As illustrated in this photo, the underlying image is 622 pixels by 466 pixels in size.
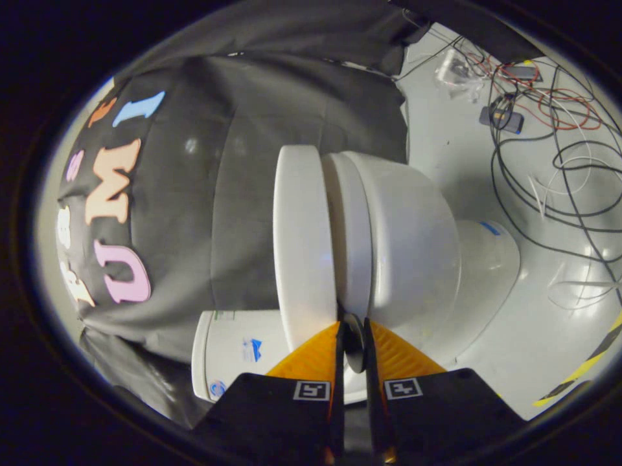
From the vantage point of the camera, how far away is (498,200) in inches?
12.73

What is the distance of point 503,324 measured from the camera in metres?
0.26

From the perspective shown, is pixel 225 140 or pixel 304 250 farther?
pixel 225 140

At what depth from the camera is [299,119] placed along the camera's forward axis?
678 mm

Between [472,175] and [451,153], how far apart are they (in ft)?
0.39

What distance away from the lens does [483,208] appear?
14.53 inches

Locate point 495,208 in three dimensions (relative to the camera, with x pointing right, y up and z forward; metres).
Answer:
(0.398, 0.069, 0.334)

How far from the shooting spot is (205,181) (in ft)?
2.17

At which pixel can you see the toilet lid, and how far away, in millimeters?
(303, 239), 135 millimeters

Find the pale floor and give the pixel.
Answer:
(519,349)

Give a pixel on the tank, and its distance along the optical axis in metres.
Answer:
[230, 353], 0.404 metres

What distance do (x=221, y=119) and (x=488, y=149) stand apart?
2.828ft

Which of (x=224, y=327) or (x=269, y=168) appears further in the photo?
(x=269, y=168)

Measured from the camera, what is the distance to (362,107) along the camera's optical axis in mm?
673

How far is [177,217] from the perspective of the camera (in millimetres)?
655

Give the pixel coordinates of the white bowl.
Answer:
(415, 239)

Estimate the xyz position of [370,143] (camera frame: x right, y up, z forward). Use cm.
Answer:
(20.0, 38.1, 69.2)

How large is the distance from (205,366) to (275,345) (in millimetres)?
199

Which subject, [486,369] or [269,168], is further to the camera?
[269,168]

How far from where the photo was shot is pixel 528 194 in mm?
243

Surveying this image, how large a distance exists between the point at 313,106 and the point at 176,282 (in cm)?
90.7

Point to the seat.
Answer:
(350, 233)
